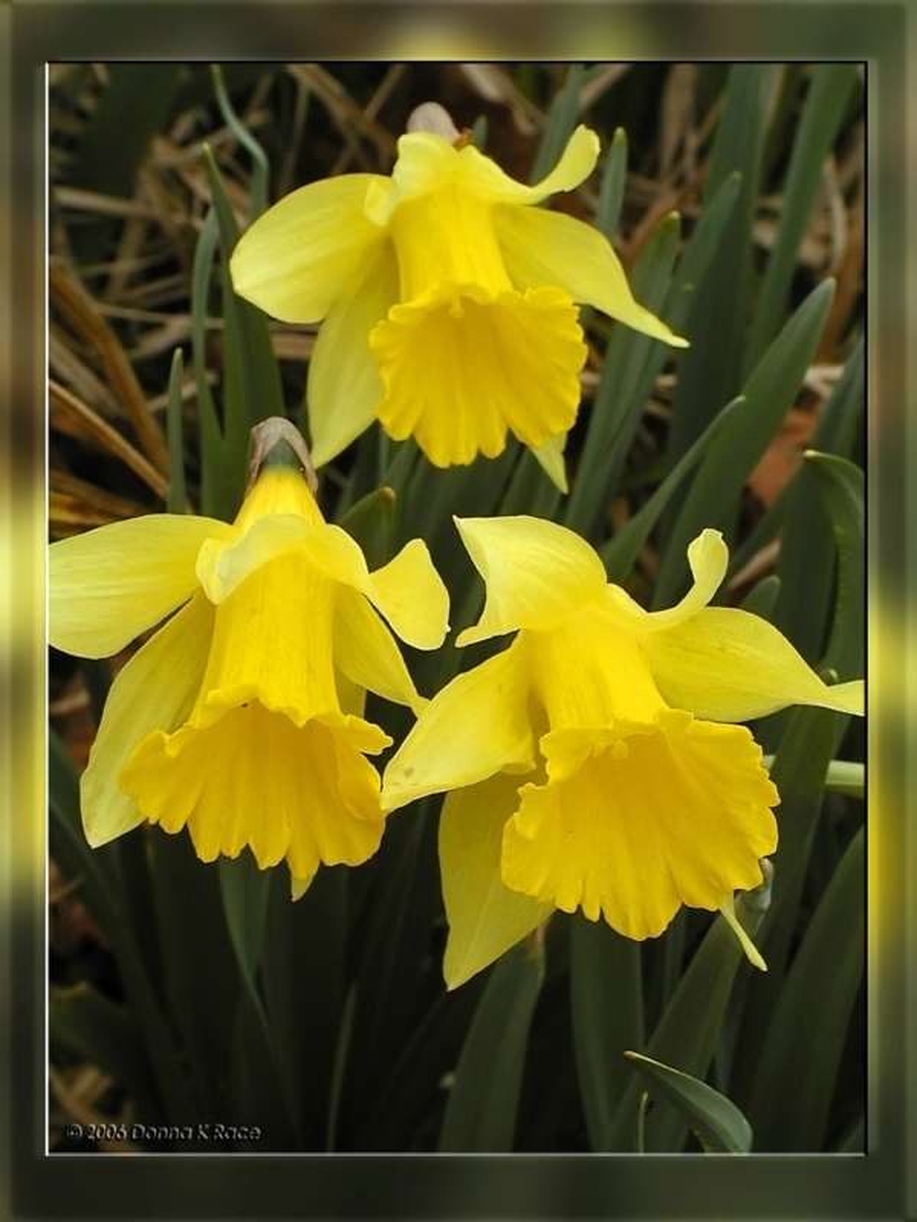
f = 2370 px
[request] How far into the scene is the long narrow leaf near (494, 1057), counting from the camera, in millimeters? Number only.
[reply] 458
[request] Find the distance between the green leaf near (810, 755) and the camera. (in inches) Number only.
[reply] 17.9
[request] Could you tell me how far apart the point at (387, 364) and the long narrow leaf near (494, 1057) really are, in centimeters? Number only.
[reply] 13.5
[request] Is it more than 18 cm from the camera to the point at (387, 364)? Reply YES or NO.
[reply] YES
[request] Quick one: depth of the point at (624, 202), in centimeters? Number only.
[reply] 47.7
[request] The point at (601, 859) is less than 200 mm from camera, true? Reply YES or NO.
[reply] NO
